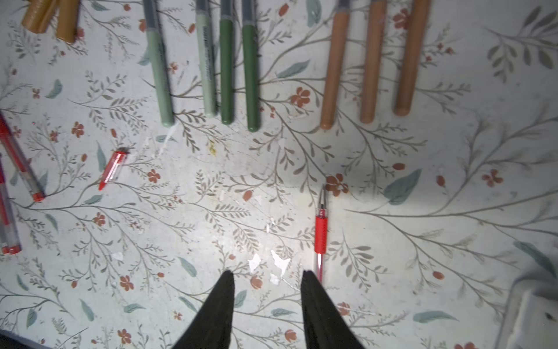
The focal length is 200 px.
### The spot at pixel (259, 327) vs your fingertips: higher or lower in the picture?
lower

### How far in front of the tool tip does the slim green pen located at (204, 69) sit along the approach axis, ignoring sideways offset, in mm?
approx. 131 millimetres

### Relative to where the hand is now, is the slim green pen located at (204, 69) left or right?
left

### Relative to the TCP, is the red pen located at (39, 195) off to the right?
no

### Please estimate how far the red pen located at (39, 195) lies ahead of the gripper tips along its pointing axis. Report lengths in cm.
approx. 12.9 centimetres

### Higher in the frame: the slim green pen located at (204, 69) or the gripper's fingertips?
the slim green pen located at (204, 69)

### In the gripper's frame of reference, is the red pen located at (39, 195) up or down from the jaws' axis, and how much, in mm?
39 millimetres down

